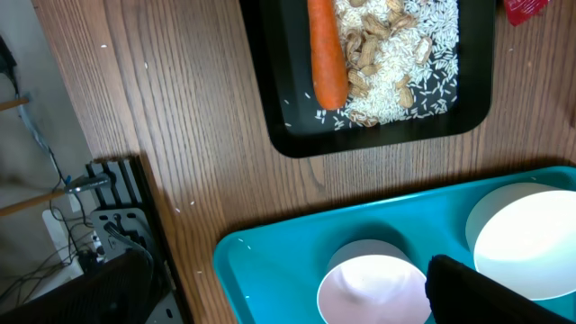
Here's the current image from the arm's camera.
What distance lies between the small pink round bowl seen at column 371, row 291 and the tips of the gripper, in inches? about 11.2 in
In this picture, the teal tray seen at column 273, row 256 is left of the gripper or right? left
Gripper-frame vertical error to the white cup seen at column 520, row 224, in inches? down: 4.7 in
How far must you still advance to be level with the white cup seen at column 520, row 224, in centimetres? about 17.4 cm
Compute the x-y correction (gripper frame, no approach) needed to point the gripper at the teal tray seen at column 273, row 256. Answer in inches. left: 0.7 in / down: 7.4 in
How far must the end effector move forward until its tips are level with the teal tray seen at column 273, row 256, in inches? about 7.8 in
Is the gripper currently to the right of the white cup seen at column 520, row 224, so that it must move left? no
